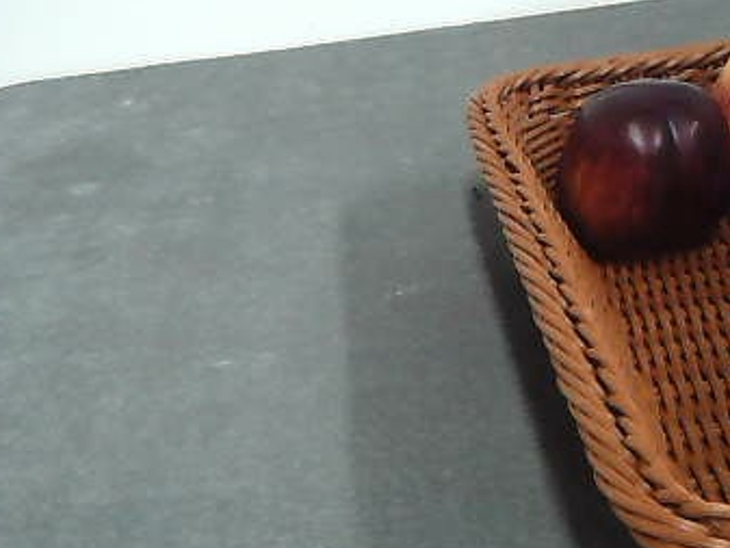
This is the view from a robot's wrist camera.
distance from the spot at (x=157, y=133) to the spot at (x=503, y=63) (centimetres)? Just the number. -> 22.0
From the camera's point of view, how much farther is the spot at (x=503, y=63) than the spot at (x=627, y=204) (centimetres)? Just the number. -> 27.3
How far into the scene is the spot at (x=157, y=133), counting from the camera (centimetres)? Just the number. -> 59.9
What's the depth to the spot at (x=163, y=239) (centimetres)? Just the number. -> 46.7
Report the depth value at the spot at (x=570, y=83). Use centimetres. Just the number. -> 42.7
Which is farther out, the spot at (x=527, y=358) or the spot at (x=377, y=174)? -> spot at (x=377, y=174)
